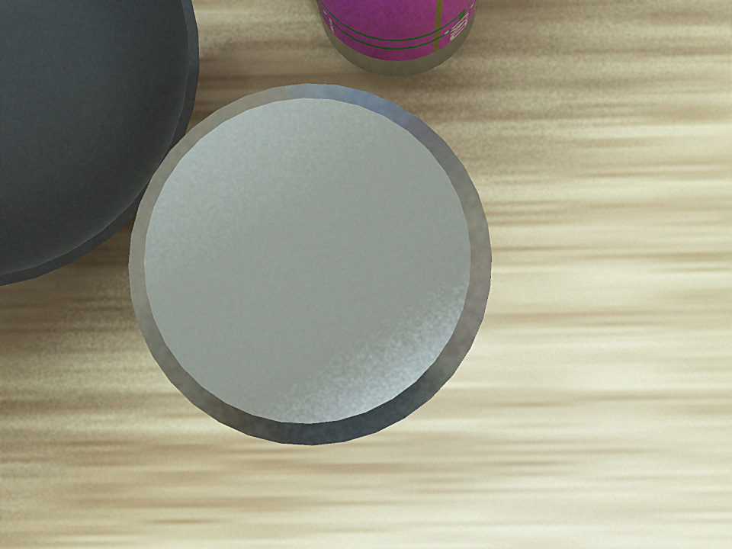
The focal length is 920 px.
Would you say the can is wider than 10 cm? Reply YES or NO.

NO.

